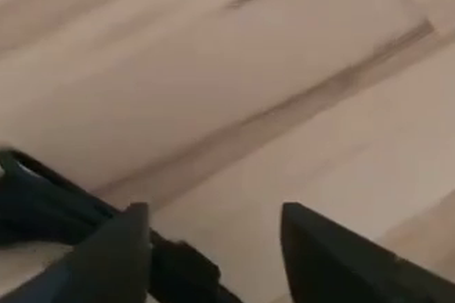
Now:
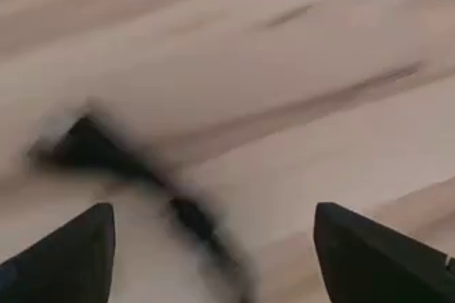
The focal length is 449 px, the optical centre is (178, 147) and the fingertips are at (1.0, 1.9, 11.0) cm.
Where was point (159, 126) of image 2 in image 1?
[105, 164]
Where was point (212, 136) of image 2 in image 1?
[181, 163]
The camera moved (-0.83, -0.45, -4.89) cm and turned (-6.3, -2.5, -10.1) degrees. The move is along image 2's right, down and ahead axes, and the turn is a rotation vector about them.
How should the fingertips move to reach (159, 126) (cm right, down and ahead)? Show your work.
In image 1: (105, 164)
Lens distortion: small
Without the rotation = (105, 164) rotated by (6.3, 2.5, 10.1) degrees = (127, 104)
Shift in x = 127 - 159 = -32 px
Pixels from centre = 127 - 178 = -51 px
Depth = (focal length · move right - pixels from centre · move ahead) / shift = (449 · (-0.83) - (-51) · (-4.89)) / (-32) = (-372.67 - 249.39) / (-32) = -622.06 / (-32) = 19.4 cm
Right of the camera = (x - centre x) · depth / focal length = (159 - 178) · 19.4 / 449 = -0.8 cm
Down from the camera = (y - centre y) · depth / focal length = (126 - 147) · 19.4 / 449 = -0.9 cm
Offset = (right, down, depth) - fingertips = (-0.8, -0.9, 19.4) - (1.0, 1.9, 11.0) = (-1.8, -2.8, 8.4) cm
Would closing now pinch that exact spot? no
